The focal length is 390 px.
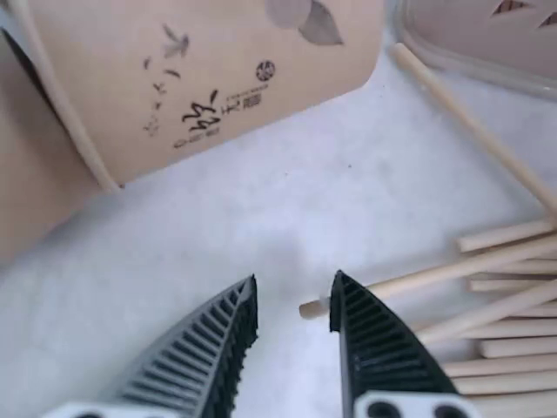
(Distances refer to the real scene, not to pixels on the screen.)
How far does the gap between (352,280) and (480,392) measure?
0.049m

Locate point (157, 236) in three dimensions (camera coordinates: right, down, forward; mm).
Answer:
(-36, 10, 128)

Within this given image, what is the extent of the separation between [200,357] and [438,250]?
86 mm

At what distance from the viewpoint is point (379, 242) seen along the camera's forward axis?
132 millimetres

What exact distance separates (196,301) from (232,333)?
0.031 metres

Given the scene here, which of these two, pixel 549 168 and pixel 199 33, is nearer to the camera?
pixel 199 33

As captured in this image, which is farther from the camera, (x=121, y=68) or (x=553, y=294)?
(x=553, y=294)

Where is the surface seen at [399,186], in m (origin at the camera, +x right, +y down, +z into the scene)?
(0.044, -0.006, 0.133)

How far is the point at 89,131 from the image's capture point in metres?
0.081

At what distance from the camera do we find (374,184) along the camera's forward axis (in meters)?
0.133

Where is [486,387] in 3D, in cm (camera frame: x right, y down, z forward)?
(6.5, 5.4, 11.8)

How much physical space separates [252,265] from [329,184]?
0.121 ft

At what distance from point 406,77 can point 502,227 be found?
0.060 m

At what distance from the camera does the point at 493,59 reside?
0.450ft

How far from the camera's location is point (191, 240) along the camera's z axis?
0.128 m

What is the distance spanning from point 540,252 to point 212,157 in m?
0.110

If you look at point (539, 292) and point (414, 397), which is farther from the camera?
point (539, 292)

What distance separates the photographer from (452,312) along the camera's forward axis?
13.0cm

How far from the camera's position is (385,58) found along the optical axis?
13.7 cm

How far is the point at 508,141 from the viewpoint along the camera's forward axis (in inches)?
5.42

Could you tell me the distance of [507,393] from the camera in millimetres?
119
